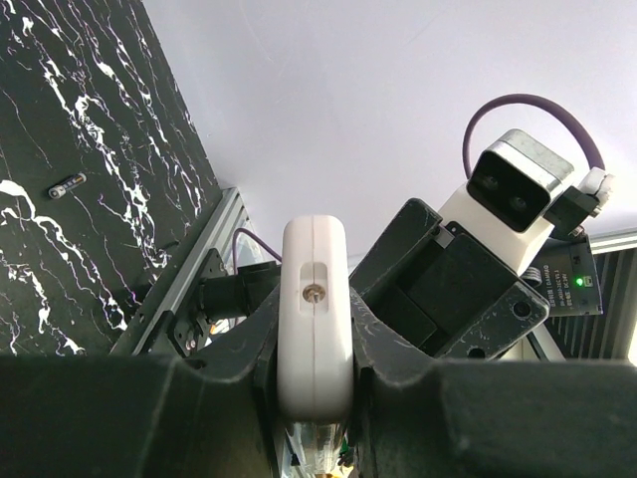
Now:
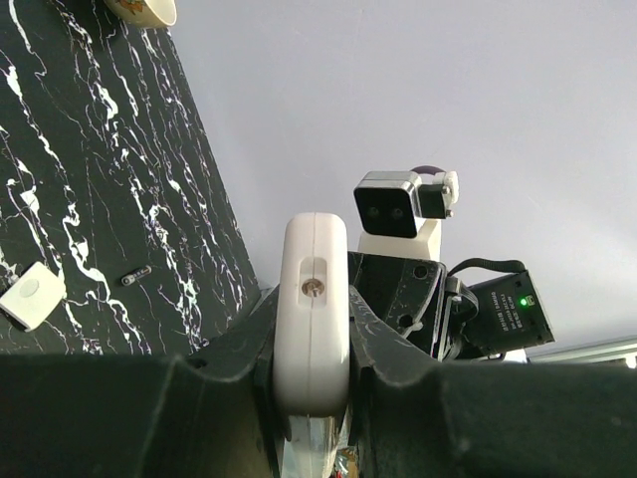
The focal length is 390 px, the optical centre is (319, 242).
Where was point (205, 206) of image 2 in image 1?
[149, 96]
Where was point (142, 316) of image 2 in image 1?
[82, 232]
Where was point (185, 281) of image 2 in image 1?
[132, 187]
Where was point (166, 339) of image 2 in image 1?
[115, 254]
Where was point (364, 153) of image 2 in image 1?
[336, 33]
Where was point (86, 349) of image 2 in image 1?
[13, 276]
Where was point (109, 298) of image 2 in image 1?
[36, 215]
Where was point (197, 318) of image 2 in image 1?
[150, 227]
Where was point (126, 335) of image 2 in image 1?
[64, 255]
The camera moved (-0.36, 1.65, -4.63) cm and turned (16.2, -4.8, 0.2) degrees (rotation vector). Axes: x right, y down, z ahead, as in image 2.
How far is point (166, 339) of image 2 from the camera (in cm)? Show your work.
In image 1: (115, 254)
Lens distortion: small
Corrected for the turn = (115, 254) rotated by (-16.2, 4.8, -0.2) degrees = (146, 366)
Disparity in y = 366 − 339 = 27 px
Pixels from centre = 366 − 242 = 124 px
Depth = (focal length × move down − pixels from centre × move ahead) ÷ disparity = (390 × 1.65 − 124 × (-4.63)) ÷ 27 = (643.5 − (-574.12)) ÷ 27 = 1217.62 ÷ 27 = 45.1 cm
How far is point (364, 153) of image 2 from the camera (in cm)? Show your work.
In image 1: (336, 33)
Lens distortion: small
Corrected for the turn = (336, 33) rotated by (-16.2, 4.8, -0.2) degrees = (365, 158)
Disparity in y = 158 − 153 = 5 px, too small to triangulate
Depth by eye ≈ 76.2 cm
